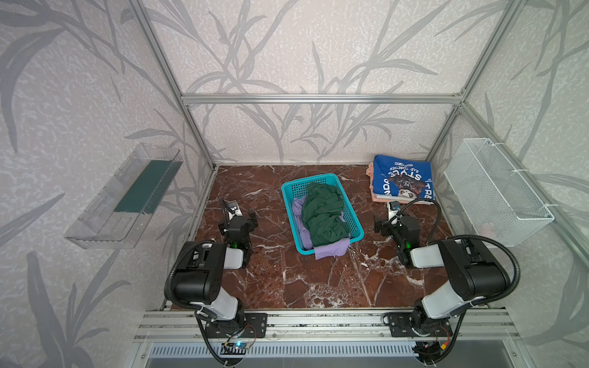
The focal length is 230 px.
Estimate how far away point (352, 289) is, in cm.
82.9
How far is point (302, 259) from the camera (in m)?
0.901
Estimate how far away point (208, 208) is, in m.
1.062
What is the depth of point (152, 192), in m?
0.647
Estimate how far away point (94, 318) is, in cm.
60.0
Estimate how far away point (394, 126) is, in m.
1.113
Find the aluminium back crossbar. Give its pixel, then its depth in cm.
(436, 99), 96.1 cm
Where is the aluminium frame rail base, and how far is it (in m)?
(182, 326), 0.759 m
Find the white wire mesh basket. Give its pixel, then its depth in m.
(500, 214), 0.783 m
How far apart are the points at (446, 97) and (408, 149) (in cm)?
31.9
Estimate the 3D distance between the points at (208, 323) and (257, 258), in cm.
26.1
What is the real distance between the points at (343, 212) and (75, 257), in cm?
83.9
